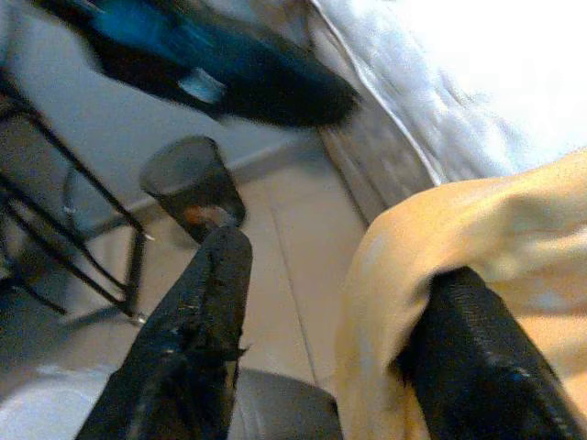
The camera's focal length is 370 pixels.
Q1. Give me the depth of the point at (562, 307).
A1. Approximately 0.082 meters

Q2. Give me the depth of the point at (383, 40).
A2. Approximately 0.476 meters

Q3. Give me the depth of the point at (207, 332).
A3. Approximately 0.065 meters

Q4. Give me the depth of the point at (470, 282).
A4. Approximately 0.069 meters

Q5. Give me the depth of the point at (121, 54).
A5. Approximately 0.103 meters

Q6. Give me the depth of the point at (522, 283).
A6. Approximately 0.079 meters

